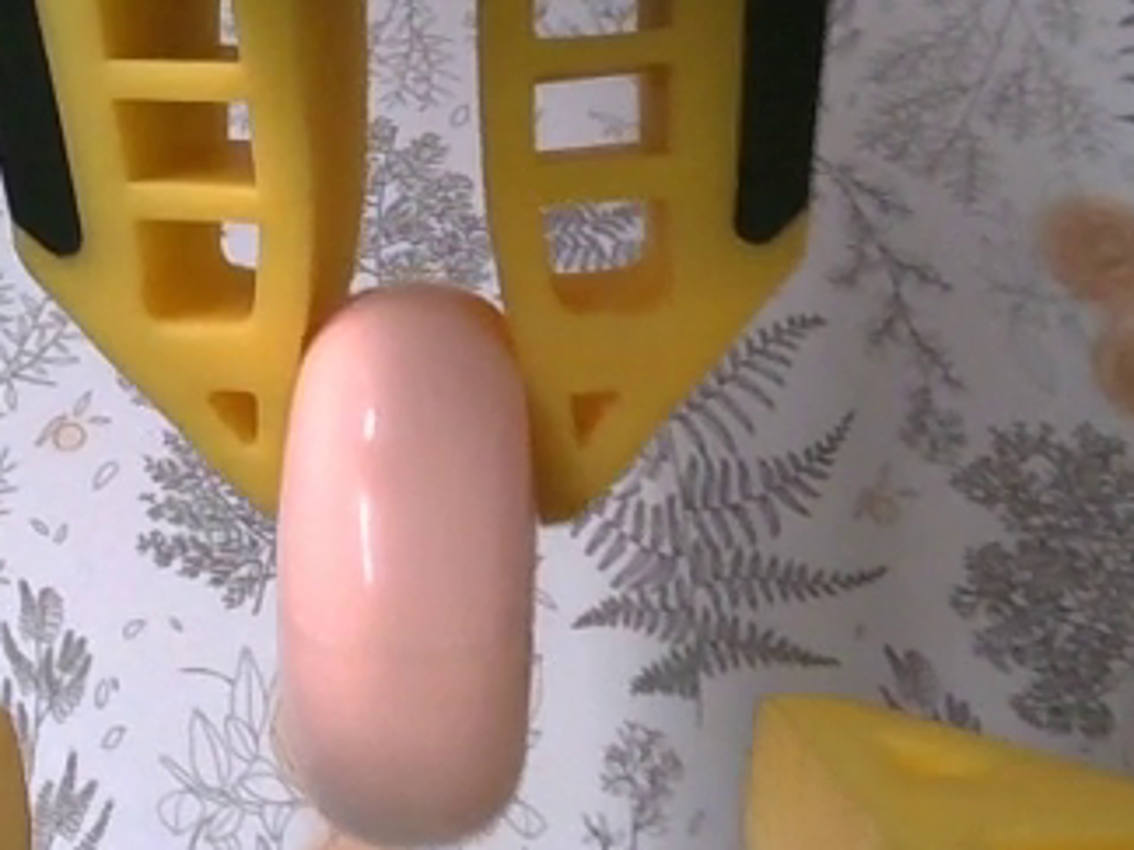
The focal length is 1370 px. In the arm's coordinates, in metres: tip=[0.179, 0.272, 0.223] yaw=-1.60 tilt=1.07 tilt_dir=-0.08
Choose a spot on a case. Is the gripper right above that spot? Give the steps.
Case: at (407, 561)
Going straight down, the gripper lands at: (376, 803)
Offset right in the image ≈ 0.002 m
Offset up in the image ≈ 0.014 m
Image right, in the arm's axes = (cos(yaw), sin(yaw)) = (cos(-1.60), sin(-1.60)) = (-0.029, -1.000)
Image up, in the arm's axes = (-sin(yaw), cos(yaw)) = (1.000, -0.029)
Move = offset right × image right + offset up × image up = 0.002 × (-0.029, -1.000) + 0.014 × (1.000, -0.029) = (0.014, -0.002) m
Target = tip + move = (0.179, 0.272) + (0.014, -0.002) = (0.193, 0.270) m
Length of the move = √(0.014² + (-0.002)²) = 0.014 m
Lined up (within 0.02 m)? 0.014 < 0.02, so yes
